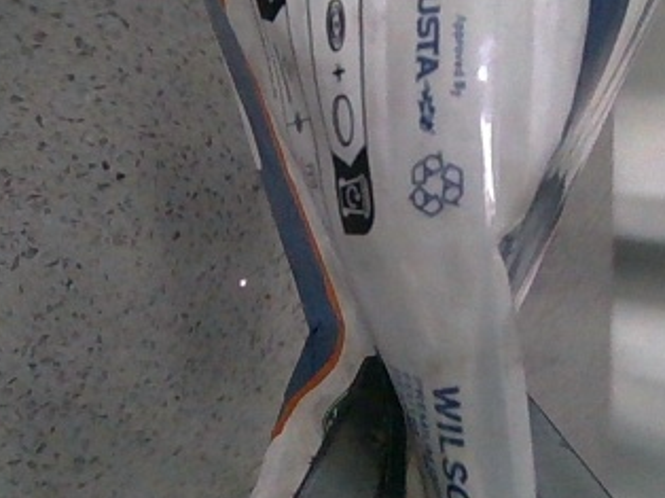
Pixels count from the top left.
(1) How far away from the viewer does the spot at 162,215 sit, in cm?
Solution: 23 centimetres.
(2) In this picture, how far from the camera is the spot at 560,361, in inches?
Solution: 19 inches.
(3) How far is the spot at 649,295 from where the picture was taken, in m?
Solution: 0.55 metres.
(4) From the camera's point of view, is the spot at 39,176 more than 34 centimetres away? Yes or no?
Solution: No.
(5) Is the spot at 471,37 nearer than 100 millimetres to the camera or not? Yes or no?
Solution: Yes.
